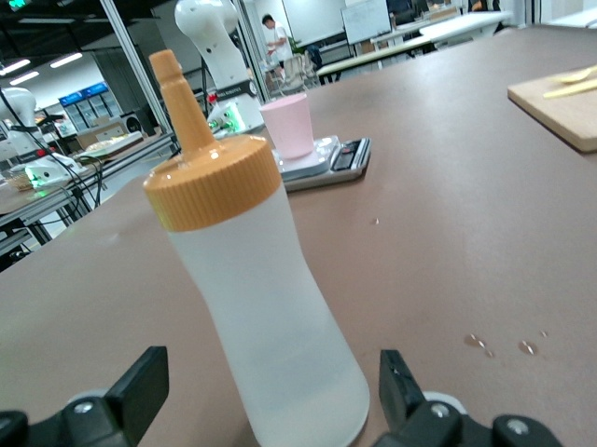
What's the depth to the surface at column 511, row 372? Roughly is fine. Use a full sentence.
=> The surface at column 511, row 372 appears at a camera distance of 19 centimeters.
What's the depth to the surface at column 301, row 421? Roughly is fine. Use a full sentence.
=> The surface at column 301, row 421 appears at a camera distance of 17 centimeters.
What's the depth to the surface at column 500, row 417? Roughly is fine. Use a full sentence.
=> The surface at column 500, row 417 appears at a camera distance of 10 centimeters.
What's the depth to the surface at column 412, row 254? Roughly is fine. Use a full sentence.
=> The surface at column 412, row 254 appears at a camera distance of 32 centimeters.
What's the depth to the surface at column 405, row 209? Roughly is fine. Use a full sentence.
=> The surface at column 405, row 209 appears at a camera distance of 39 centimeters.
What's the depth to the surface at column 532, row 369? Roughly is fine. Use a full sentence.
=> The surface at column 532, row 369 appears at a camera distance of 19 centimeters.
